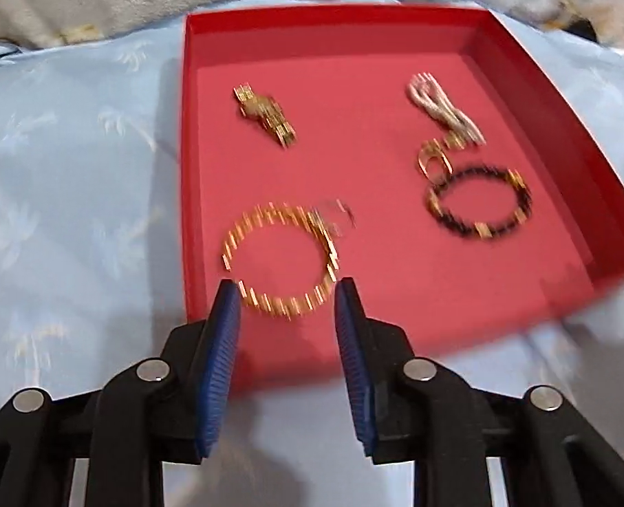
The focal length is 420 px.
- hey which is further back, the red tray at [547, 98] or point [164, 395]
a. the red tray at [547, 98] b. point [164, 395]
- a
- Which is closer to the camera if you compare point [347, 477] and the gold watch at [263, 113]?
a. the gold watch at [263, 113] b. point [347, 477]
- b
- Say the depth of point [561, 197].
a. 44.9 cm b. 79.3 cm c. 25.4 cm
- c
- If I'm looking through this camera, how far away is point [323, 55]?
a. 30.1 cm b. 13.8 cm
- a
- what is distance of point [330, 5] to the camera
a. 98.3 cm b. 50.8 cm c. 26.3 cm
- c
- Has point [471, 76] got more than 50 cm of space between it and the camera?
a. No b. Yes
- a
